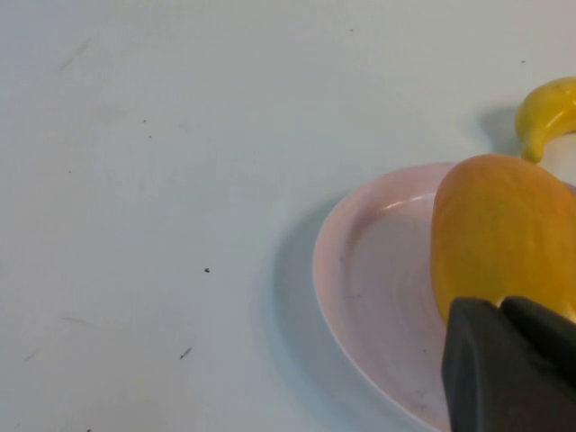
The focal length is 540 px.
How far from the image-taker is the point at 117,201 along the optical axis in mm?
329

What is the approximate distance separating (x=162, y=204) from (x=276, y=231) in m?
0.073

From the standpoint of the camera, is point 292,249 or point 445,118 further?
point 445,118

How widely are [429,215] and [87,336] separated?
0.639 ft

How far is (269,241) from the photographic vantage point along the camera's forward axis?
30.4 centimetres

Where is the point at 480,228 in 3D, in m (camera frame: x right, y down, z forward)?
(0.082, 0.002, 0.228)

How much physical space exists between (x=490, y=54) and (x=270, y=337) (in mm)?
355

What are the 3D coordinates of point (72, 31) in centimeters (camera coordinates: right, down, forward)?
(-19.7, -17.8, 50.9)

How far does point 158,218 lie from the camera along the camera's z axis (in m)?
0.318

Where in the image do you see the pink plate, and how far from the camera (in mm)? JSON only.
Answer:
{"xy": [369, 288], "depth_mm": 275}

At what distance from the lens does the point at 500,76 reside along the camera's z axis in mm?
452

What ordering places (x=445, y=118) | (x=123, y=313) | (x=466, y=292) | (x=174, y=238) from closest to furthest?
(x=466, y=292), (x=123, y=313), (x=174, y=238), (x=445, y=118)

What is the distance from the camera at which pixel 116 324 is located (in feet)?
0.858

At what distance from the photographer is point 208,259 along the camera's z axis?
293 millimetres

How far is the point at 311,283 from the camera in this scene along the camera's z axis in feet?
0.921

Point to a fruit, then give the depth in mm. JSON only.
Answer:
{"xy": [504, 234], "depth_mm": 220}

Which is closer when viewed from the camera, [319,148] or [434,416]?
[434,416]

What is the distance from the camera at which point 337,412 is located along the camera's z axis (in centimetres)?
22.8

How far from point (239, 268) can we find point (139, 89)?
0.700 ft
